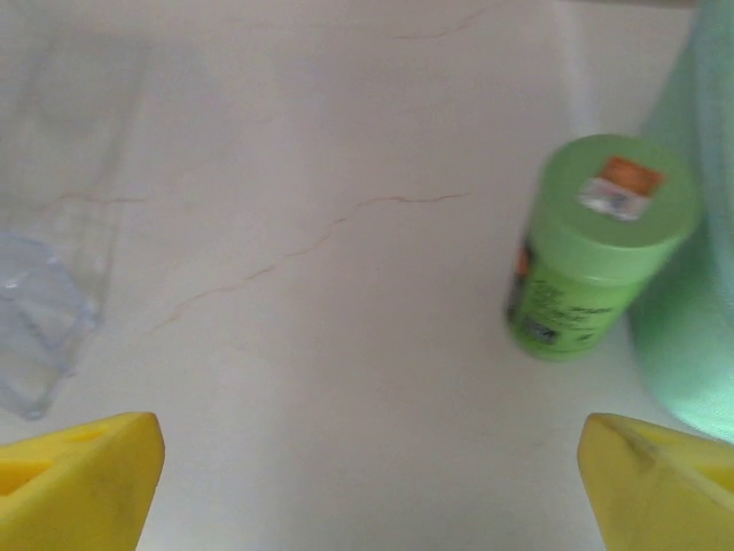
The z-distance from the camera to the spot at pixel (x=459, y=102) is 32.8 cm.
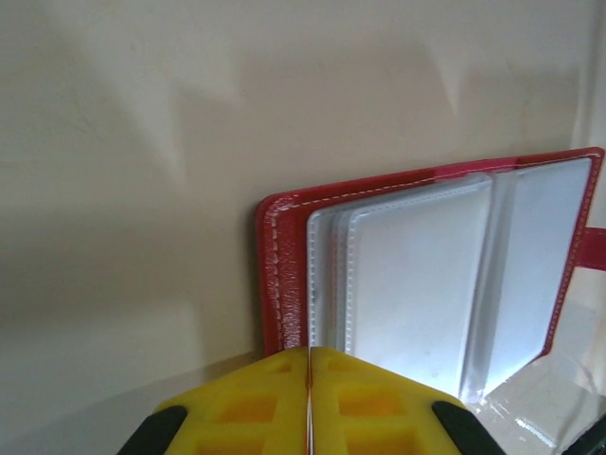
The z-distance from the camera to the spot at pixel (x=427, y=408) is 6.2 cm.
